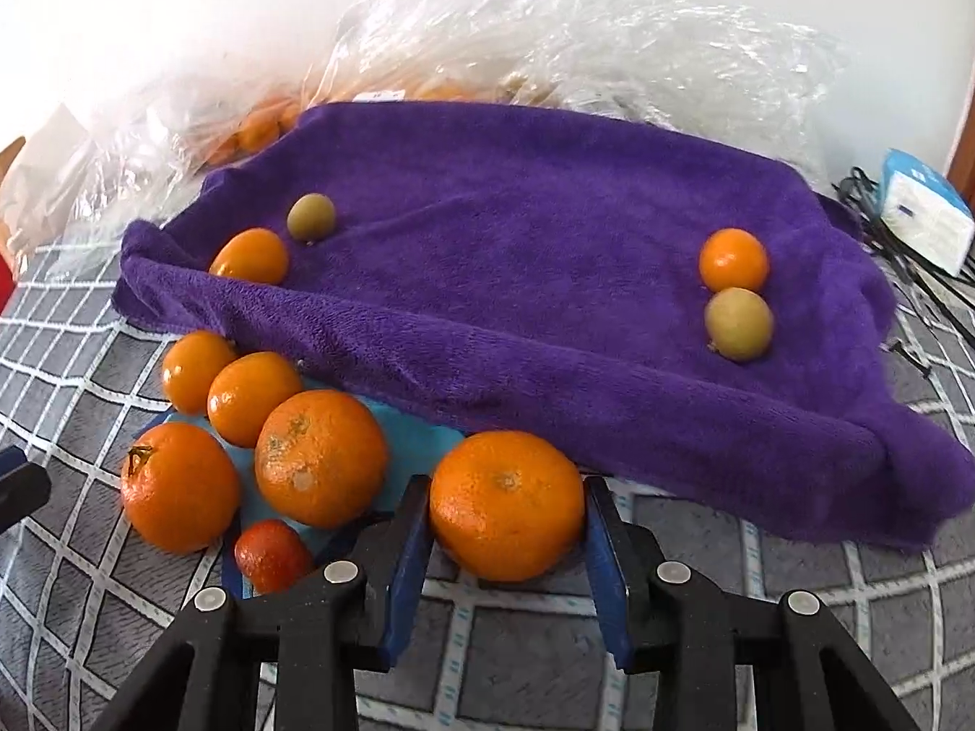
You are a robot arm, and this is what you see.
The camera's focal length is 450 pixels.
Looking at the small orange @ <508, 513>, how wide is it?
1.4 in

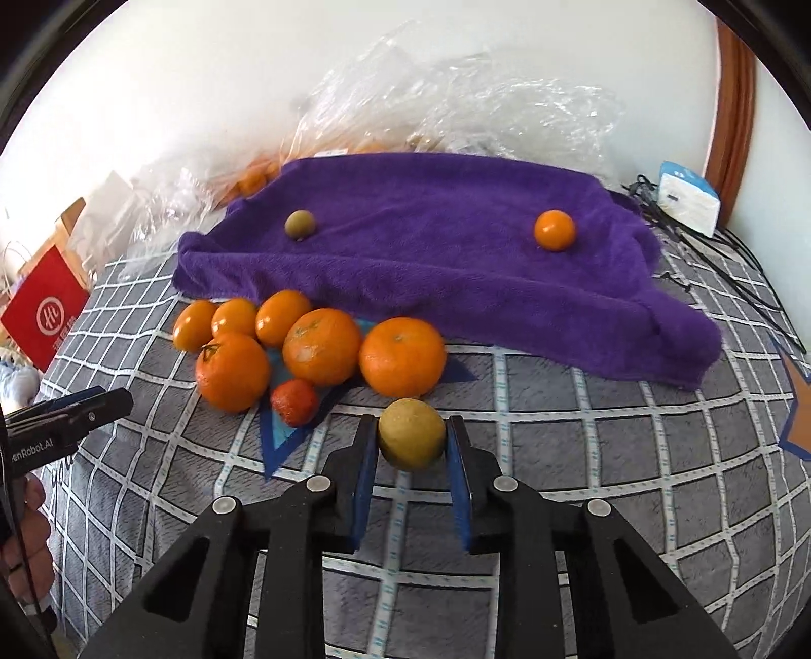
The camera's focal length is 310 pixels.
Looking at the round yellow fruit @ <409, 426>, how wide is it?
0.9 in

